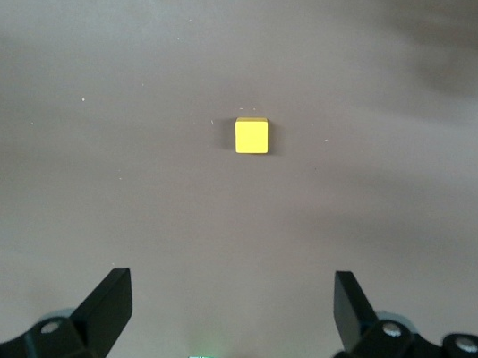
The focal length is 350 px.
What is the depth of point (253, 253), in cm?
63.1
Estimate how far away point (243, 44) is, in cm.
54.8
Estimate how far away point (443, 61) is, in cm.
54.4
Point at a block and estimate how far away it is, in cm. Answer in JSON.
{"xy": [251, 130], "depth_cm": 53.1}
